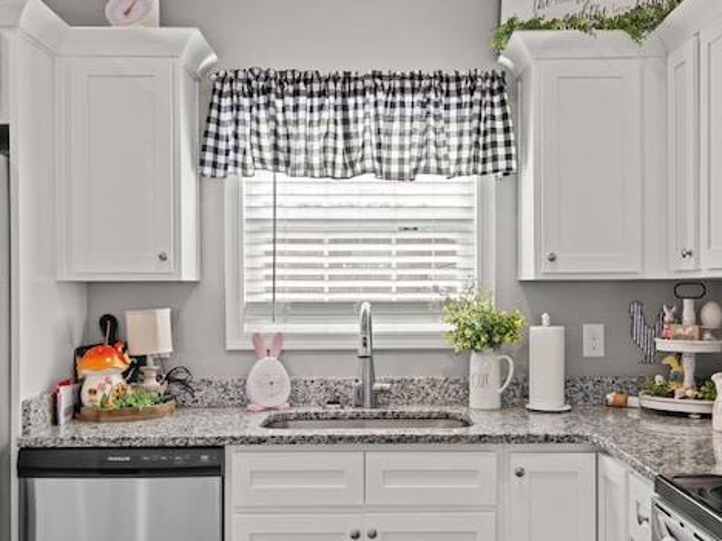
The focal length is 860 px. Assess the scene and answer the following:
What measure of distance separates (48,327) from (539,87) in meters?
1.91

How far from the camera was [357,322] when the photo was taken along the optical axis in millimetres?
3453

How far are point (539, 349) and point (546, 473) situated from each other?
558 mm

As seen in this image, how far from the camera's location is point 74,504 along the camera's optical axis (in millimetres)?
2724

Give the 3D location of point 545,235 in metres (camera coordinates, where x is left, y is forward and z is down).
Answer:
(-0.66, 3.08, -0.13)

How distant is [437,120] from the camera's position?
335 cm

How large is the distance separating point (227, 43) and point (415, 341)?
1379 millimetres

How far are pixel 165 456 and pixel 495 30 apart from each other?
6.47 feet

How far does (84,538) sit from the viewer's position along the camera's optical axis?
8.91ft

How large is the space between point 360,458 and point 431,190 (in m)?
1.20

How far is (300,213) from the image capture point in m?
3.47

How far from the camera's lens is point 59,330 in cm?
310

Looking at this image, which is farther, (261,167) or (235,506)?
(261,167)

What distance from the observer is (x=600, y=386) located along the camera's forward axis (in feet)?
10.9

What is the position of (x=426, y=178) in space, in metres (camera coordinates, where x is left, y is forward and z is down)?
(-0.26, 3.47, -0.37)

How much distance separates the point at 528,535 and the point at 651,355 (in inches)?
40.2

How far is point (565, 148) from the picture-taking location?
10.1 feet

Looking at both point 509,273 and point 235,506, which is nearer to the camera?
point 235,506

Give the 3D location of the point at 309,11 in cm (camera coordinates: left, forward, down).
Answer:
(20, 342, -102)

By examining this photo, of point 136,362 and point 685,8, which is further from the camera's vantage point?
point 136,362

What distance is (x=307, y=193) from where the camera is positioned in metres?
3.47
